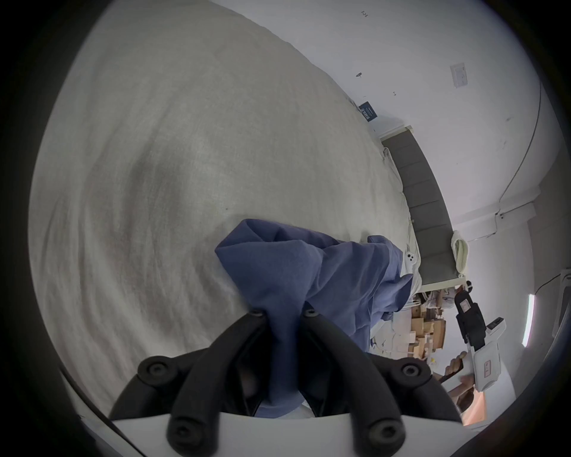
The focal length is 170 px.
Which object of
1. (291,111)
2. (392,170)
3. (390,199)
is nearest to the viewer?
(291,111)

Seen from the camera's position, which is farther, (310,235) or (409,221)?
(409,221)

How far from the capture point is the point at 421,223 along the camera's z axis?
2.653 ft

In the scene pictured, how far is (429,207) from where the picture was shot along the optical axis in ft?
2.586

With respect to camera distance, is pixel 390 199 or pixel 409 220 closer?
pixel 390 199

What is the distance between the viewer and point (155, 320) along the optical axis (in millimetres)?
70

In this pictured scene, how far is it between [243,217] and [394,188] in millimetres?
935

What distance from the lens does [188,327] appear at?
8.4 cm

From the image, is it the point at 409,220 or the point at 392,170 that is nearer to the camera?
the point at 409,220

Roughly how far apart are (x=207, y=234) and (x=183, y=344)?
77mm

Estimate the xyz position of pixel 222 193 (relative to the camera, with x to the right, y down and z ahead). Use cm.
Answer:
(-4.9, -2.7, 12.3)

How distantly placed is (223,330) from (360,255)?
16.2 centimetres

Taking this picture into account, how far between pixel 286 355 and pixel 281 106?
0.290 metres

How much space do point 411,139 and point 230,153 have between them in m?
1.408

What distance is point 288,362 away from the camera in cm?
8.0

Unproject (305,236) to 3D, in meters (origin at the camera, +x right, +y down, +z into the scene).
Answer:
(0.019, 0.007, 0.160)

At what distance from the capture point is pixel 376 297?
0.752 ft

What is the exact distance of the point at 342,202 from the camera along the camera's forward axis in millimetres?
273

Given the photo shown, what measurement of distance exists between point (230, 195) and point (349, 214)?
22.0cm

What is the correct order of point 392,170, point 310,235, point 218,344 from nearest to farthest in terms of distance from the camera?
point 218,344 → point 310,235 → point 392,170

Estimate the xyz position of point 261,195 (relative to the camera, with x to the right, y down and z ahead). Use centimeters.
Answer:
(-2.2, -3.0, 15.1)

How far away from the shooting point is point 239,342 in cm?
6.2

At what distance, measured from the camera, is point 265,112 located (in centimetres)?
18.2
